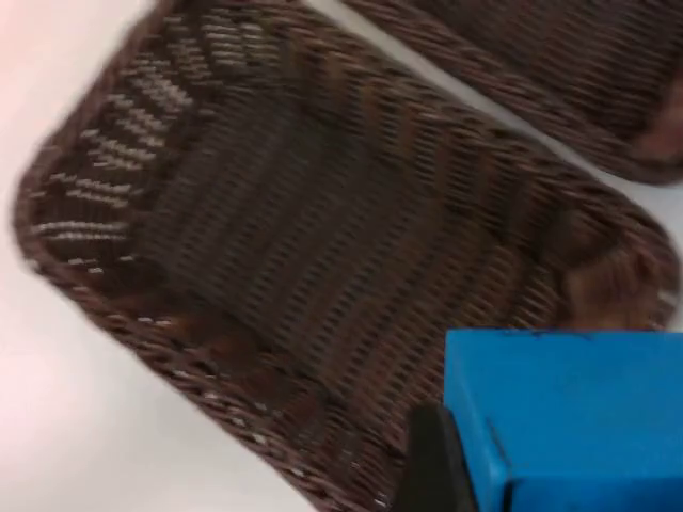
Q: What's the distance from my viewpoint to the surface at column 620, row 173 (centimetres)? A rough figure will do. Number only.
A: 29
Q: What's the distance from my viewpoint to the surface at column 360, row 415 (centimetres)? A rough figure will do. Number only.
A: 34
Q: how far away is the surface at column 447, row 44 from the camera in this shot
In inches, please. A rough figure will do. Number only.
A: 12
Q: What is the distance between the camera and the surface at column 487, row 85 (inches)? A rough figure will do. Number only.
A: 12
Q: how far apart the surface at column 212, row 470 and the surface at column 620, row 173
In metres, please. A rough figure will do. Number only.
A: 0.26
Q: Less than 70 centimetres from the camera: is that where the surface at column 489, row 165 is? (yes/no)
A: Yes
